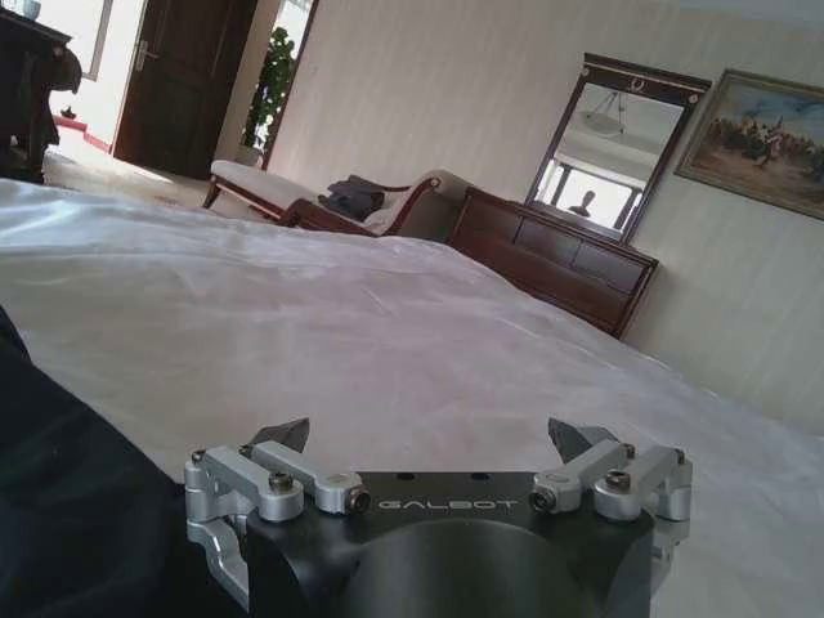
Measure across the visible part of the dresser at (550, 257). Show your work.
Physical size ≈ 112.5 cm
Opposite edges: (460, 214), (638, 299)
Apparent size = √((638 - 460)² + (299 - 214)²) = 197 px
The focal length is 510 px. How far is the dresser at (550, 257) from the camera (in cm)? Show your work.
Depth = focal length × physical size / apparent size = 510 × 112.5 / 197 = 291.2 cm
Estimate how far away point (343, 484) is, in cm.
12.3
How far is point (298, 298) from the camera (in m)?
0.588
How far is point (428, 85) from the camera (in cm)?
370.1
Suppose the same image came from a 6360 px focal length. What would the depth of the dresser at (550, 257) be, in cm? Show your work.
Depth = focal length × physical size / apparent size = 6360 × 112.5 / 197 = 3632.0 cm
